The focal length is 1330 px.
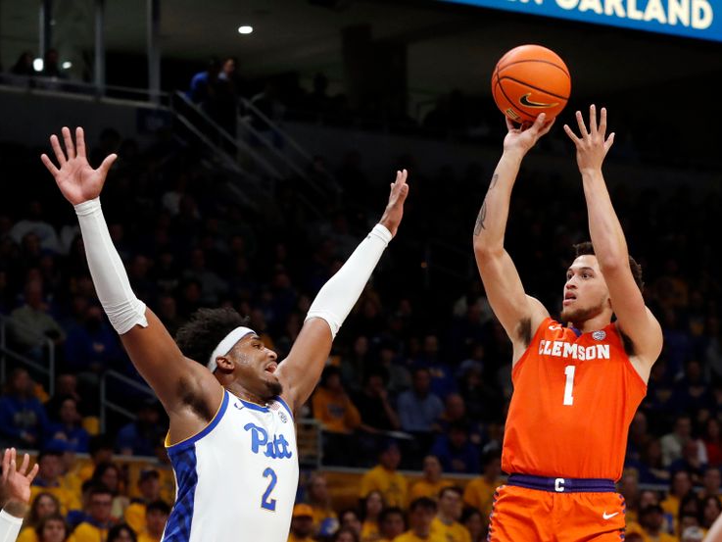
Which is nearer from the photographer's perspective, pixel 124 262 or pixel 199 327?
pixel 199 327

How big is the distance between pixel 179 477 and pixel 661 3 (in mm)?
8093

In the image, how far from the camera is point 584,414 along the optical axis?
572 centimetres

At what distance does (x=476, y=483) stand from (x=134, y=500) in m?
3.58

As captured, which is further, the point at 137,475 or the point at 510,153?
the point at 137,475

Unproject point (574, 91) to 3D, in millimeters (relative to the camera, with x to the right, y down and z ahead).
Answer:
(4016, -3371, 25070)

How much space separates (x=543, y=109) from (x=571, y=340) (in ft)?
3.66

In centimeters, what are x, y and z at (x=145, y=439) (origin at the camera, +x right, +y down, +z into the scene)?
(-196, 153, 1213)

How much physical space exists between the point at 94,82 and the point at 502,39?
7.30 m

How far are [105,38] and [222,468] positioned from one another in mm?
17153

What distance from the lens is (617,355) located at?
5.86m

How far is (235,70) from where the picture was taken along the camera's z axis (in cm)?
1862

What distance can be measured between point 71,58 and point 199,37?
424 centimetres

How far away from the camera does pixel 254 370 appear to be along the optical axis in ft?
16.6

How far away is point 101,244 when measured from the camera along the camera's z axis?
14.9ft

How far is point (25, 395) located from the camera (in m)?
11.8

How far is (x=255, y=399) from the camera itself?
5066 mm

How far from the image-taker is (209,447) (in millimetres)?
4776

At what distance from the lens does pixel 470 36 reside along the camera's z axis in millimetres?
21644

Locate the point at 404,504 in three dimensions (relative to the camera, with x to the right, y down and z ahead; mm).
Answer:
(410, 2216, 12665)

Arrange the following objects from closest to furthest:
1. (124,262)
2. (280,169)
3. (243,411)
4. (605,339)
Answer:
(243,411), (605,339), (124,262), (280,169)

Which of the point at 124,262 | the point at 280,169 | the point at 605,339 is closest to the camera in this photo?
the point at 605,339

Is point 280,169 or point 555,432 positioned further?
point 280,169
